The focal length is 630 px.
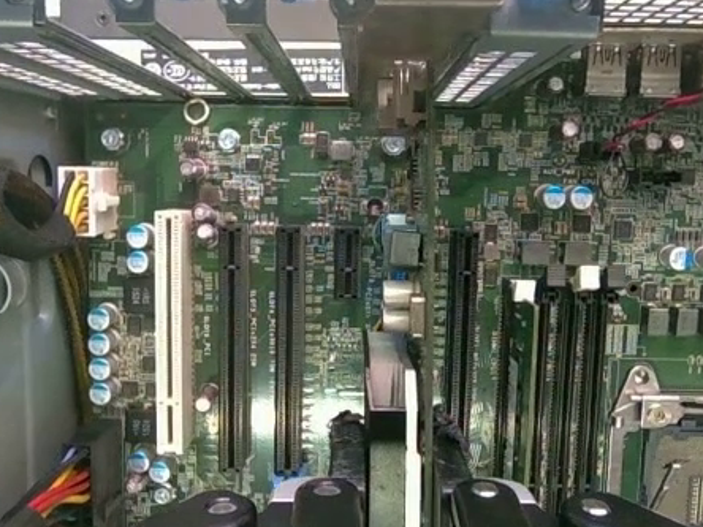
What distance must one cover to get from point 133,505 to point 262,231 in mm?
113

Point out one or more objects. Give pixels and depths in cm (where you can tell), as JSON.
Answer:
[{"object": "green motherboard", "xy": [325, 171], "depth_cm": 22.0}, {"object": "gpu", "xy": [391, 417]}]

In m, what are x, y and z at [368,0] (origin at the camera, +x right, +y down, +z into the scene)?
(0.003, -0.046, 0.108)

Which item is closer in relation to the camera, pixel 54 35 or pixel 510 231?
pixel 54 35

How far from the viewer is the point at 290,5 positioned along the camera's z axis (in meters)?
0.108

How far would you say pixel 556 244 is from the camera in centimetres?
22.2

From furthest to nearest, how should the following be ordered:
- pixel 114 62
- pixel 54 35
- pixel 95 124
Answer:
pixel 95 124 → pixel 114 62 → pixel 54 35

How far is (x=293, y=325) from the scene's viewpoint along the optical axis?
0.745 feet

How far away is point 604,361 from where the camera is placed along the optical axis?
22.7 centimetres

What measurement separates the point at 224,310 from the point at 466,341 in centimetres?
8.8

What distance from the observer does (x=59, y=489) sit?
0.200 m

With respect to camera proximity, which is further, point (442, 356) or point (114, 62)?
point (442, 356)

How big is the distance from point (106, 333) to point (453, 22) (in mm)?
167

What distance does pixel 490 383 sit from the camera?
0.749ft

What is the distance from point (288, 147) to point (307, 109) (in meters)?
0.015

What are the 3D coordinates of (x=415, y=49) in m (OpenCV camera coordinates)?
(0.014, -0.046, 0.132)

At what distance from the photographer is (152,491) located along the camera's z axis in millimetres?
234

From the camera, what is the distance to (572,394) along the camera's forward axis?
228 millimetres
